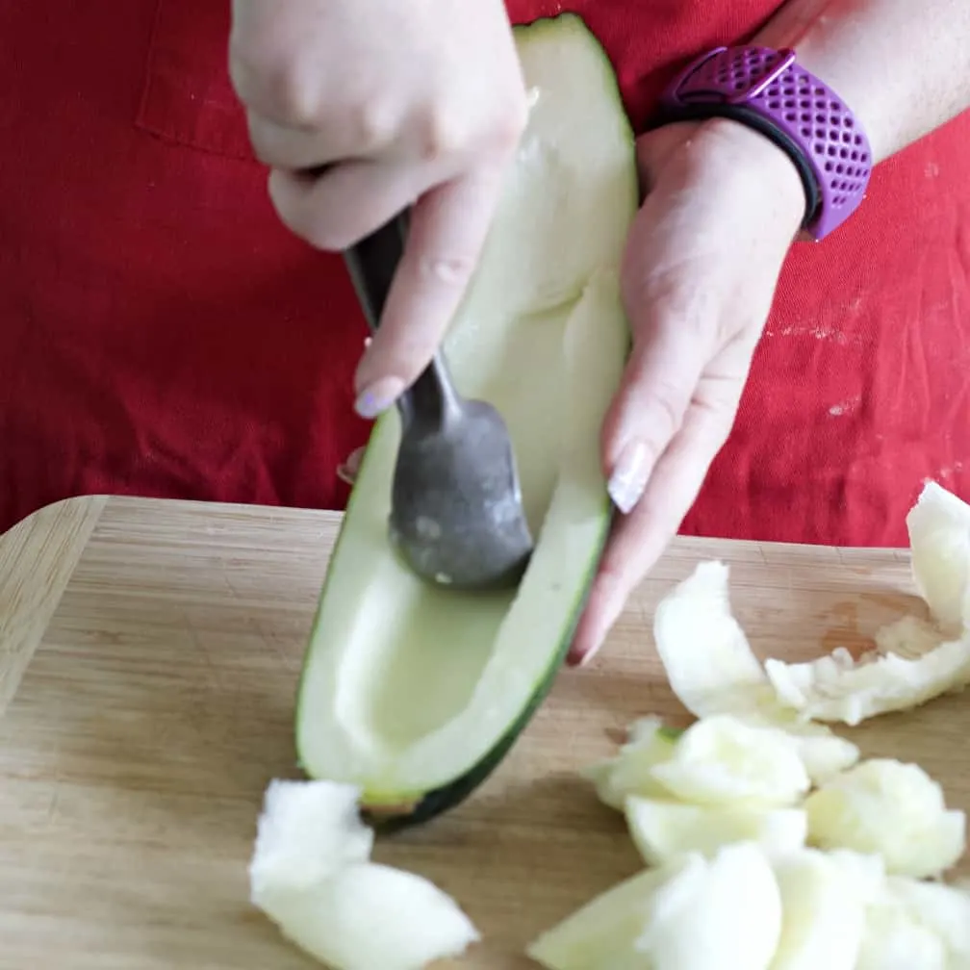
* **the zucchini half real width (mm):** 74
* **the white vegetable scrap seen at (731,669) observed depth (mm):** 541
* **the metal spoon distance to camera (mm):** 492
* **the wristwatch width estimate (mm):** 24
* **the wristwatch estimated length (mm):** 67
